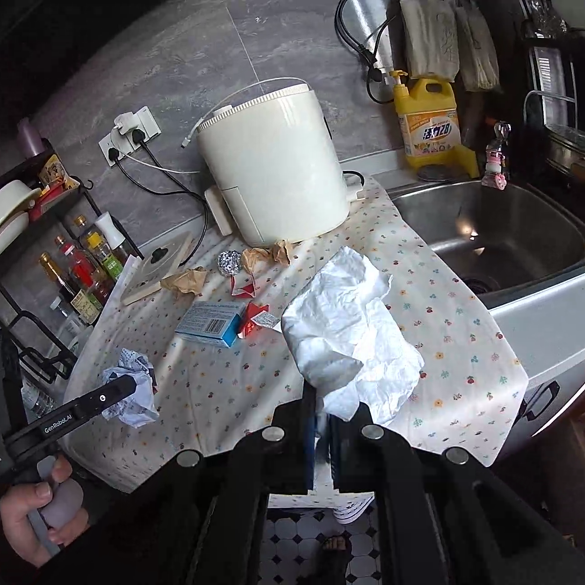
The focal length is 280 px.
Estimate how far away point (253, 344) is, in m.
0.33
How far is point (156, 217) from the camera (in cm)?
63.5
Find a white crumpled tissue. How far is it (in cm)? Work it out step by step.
Location: (354, 333)
Opposite edges: (296, 364), (396, 323)
Size in pixels = sqrt((396 - 296)^2 + (364 - 323)^2) = 108 px
Actual size ≈ 5.2 cm
Depth = focal length * actual size / size in pixels = 280 * 5.2 / 108 = 13.5 cm
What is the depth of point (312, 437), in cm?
8.4
